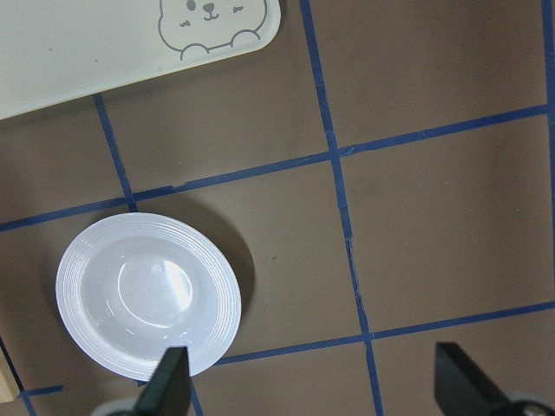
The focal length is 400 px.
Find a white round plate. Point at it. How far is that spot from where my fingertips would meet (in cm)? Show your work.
Where the fingertips would meet: at (308, 353), depth ≈ 16.0 cm
White round plate: at (145, 286), depth ≈ 50.3 cm
Forward = object depth - fingertip depth = 50.3 - 16.0 = 34.3 cm
Right of the fingertips ≈ -17.9 cm
Down from the fingertips ≈ 4.0 cm
Total distance = √(forward² + right² + down²) = √(34.3² + (-17.9)² + 4.0²) = 38.9 cm
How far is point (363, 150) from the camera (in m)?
0.452
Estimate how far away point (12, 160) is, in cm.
47.4
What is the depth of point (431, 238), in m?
0.476
